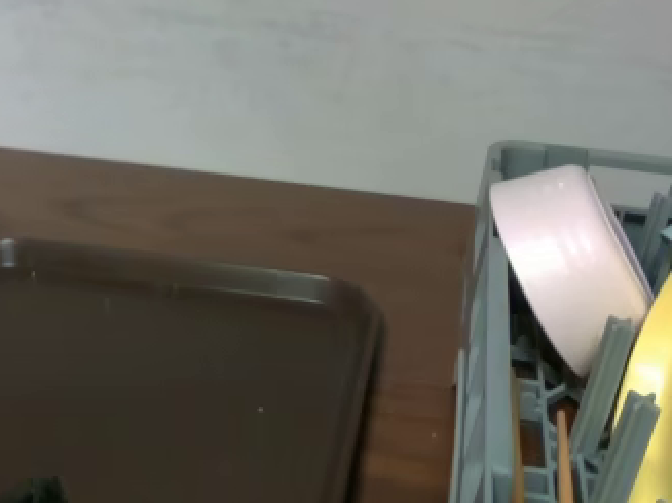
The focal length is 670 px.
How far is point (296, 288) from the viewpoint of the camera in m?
0.452

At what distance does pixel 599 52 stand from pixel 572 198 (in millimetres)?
251

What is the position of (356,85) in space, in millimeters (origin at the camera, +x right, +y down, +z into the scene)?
(19, -141, 575)

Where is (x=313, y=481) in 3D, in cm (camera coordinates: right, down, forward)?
(-1.0, 10.9, 31.0)

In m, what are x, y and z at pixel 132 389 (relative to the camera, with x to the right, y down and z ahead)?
(-0.108, 0.074, 0.364)

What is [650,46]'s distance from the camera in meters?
0.516

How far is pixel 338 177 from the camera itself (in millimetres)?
618

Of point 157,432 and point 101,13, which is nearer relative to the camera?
point 157,432

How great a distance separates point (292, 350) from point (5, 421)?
0.154 m

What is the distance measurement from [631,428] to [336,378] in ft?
0.588

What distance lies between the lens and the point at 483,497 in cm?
18.3

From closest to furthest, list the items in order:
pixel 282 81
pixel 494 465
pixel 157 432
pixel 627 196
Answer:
pixel 494 465 → pixel 157 432 → pixel 627 196 → pixel 282 81

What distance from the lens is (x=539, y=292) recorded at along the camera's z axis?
0.312 m

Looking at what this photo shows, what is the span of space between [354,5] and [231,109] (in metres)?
0.144

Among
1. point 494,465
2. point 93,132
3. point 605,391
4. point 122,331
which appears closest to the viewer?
point 494,465

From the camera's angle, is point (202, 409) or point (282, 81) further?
point (282, 81)

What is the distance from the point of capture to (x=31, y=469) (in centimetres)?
31.2

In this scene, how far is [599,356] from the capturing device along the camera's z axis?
0.286 metres

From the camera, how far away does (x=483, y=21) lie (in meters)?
0.531

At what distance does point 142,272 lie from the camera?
18.35 inches

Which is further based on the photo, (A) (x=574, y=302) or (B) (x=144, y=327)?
(B) (x=144, y=327)

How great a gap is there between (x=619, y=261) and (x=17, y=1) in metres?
0.549

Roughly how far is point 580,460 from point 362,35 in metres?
0.384
